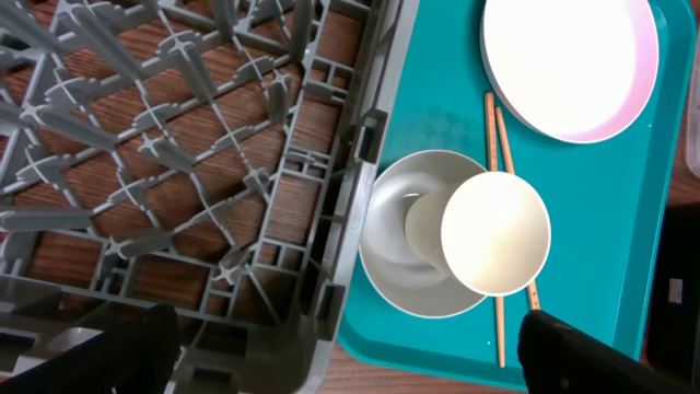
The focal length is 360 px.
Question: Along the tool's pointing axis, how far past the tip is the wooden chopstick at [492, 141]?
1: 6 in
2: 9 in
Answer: 2

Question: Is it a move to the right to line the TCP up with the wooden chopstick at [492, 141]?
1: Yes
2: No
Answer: 1

